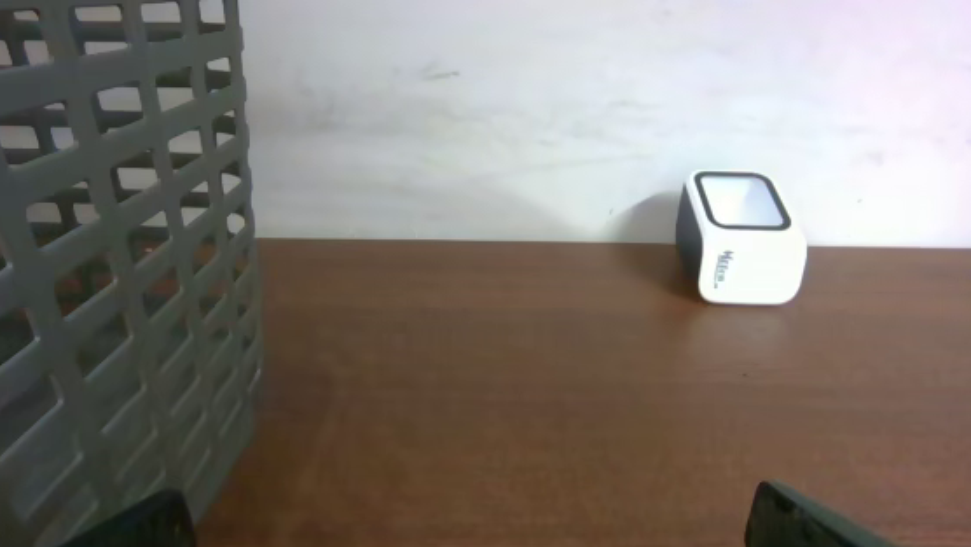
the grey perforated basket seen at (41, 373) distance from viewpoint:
16.0 cm
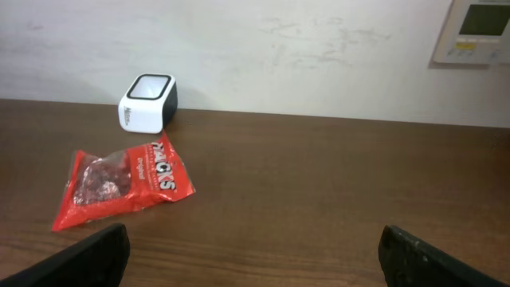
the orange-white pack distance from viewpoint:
33.3 cm
